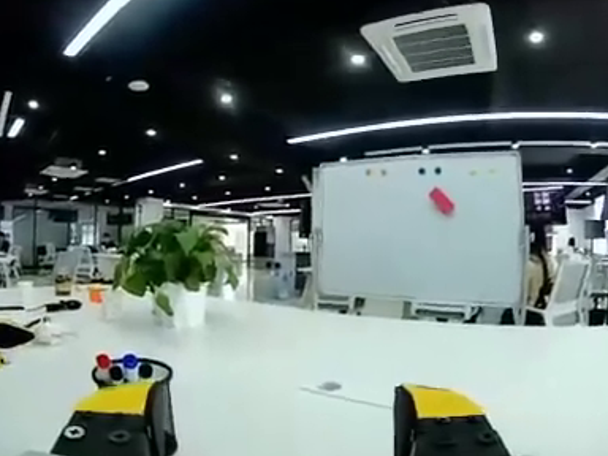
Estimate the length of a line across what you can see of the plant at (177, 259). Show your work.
Physical span: about 33.7 cm
Edges: (114, 289), (224, 238)
Span in the image = sqrt((224 - 114)^2 + (289 - 238)^2) = 121 px
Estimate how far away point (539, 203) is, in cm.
235.8
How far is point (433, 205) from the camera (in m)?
1.219
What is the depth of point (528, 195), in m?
2.436
